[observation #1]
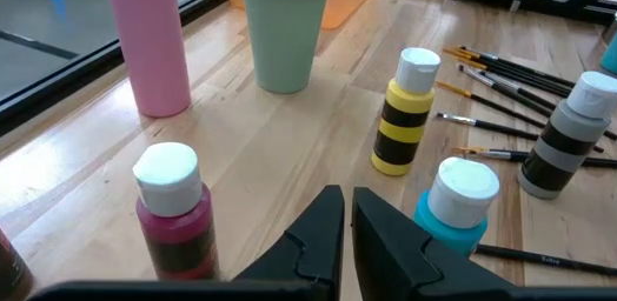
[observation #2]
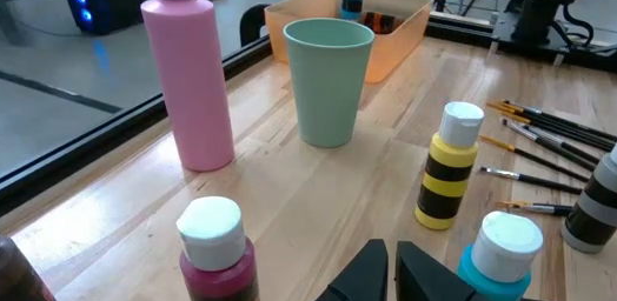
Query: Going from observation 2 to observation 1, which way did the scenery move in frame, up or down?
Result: up
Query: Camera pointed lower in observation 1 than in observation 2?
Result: yes
